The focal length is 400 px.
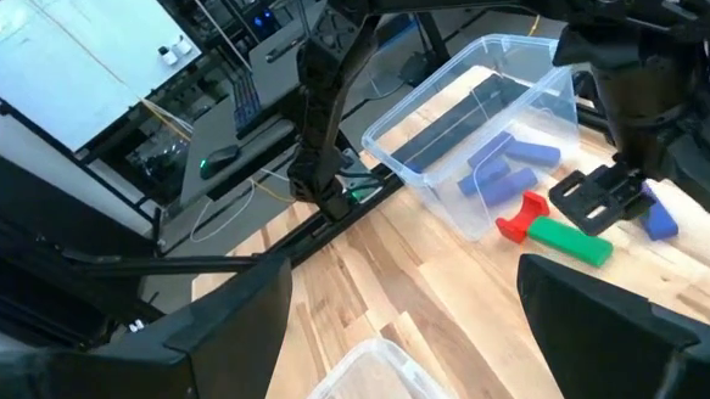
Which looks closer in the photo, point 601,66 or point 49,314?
point 601,66

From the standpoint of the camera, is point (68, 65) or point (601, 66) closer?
point (601, 66)

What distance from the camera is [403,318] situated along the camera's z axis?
506 mm

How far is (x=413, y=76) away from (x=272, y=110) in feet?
6.27

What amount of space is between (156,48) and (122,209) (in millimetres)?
1339

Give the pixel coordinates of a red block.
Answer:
(523, 214)

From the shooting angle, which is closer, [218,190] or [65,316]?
[218,190]

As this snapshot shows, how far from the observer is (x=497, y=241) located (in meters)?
0.51

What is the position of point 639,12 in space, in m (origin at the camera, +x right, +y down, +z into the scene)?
(0.159, -0.104, 0.212)

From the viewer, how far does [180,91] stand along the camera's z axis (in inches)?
118.59

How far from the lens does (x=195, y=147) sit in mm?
1257

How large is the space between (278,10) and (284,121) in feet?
8.57

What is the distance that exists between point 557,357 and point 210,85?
3.43m

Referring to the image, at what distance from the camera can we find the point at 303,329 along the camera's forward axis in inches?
23.16

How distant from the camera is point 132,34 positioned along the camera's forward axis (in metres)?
2.67

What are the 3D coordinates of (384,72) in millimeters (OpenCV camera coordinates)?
(224, -958, 2980)

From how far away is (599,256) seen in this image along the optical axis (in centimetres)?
40.8

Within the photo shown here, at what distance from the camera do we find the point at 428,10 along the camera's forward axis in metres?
0.30

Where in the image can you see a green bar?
(571, 241)
